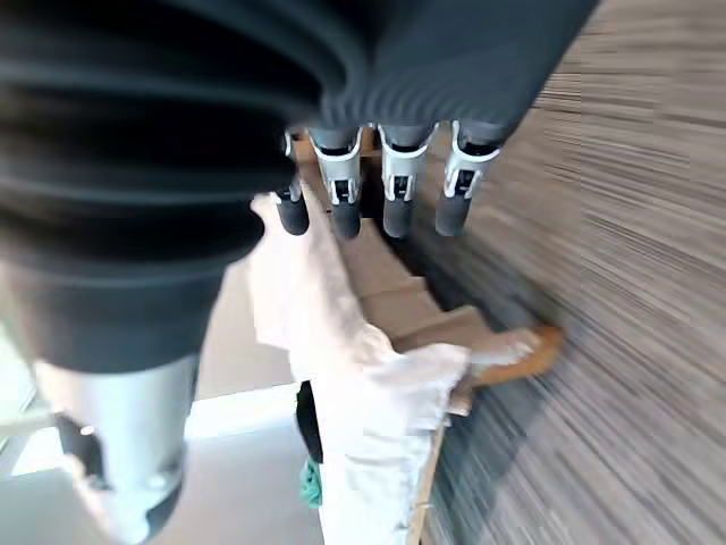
Compare the spot at (557, 326) with the spot at (475, 340): which one is closer to the camera?
The spot at (475, 340)
Would you say the spot at (467, 369) sits under 30 centimeters away from the camera? (Y/N)
N
Compare the depth of the spot at (689, 173) and the spot at (583, 68); which is closer to the camera?
The spot at (689, 173)
